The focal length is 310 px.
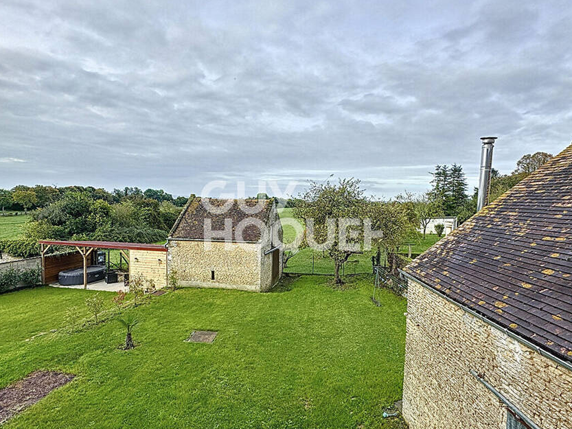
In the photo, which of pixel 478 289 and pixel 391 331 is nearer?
pixel 478 289

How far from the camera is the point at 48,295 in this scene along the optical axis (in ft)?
58.7

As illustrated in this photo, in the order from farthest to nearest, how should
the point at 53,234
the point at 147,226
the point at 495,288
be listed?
the point at 147,226 → the point at 53,234 → the point at 495,288

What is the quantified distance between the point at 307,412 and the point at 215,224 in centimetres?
1329

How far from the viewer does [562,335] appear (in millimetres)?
3370

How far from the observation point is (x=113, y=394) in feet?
27.6

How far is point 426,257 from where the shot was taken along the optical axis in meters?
7.42

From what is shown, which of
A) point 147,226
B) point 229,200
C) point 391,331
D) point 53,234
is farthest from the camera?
point 147,226

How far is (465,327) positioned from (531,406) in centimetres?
142

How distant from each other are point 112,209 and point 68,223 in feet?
29.0

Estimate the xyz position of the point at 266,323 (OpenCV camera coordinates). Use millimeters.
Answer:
(-828, 4839, 13657)

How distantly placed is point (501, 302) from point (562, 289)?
2.36 ft

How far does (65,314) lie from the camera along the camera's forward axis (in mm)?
14748

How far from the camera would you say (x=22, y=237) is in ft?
89.9

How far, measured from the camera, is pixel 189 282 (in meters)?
19.2

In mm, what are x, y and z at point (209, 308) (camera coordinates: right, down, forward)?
(-3786, 4736, 15562)

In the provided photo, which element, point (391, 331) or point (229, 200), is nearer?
point (391, 331)

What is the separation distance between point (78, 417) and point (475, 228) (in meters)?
10.4

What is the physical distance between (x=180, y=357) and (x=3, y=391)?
4547mm

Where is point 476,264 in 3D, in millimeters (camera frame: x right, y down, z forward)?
(3581, 955, 5761)

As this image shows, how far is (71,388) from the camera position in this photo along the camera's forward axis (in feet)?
28.6

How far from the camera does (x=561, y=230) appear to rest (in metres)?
5.08
